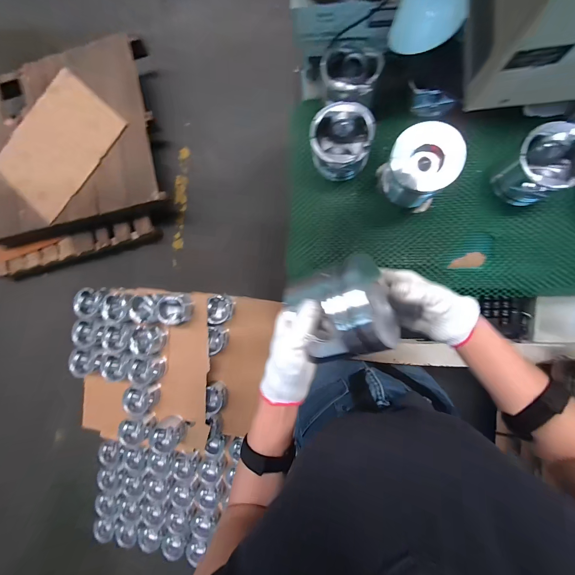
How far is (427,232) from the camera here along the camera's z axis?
550mm

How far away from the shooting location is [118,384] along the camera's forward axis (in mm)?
1313

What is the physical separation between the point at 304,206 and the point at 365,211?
13.2cm

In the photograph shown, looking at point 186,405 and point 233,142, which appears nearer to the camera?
point 186,405

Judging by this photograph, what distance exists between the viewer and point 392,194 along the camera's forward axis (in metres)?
0.52

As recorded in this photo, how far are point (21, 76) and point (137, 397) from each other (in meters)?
1.74

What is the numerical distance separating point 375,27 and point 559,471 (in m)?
0.72

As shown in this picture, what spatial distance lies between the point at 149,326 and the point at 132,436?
44.9 centimetres

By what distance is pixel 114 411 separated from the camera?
1312 mm

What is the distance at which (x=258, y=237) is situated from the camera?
221.7 cm

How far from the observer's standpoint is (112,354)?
108.8cm

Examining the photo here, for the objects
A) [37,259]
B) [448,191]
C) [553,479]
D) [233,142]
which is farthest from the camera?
[233,142]

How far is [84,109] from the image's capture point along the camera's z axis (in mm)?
1263

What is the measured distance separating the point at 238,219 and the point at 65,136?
1.08 m

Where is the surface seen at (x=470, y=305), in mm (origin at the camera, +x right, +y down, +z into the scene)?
(228, 22, 332)

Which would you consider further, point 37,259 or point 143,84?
point 37,259

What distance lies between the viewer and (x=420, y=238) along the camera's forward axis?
55.4 cm

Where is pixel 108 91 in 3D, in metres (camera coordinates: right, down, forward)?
(-0.880, -0.962, 1.317)

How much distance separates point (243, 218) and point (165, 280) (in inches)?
30.02

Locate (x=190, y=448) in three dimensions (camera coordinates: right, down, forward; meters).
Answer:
(-0.443, 0.739, 1.230)

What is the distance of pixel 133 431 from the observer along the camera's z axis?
1.07m

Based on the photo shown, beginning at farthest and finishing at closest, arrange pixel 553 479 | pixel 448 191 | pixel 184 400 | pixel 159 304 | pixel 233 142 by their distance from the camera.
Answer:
pixel 233 142 > pixel 184 400 > pixel 159 304 > pixel 448 191 > pixel 553 479

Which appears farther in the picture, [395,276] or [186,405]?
[186,405]
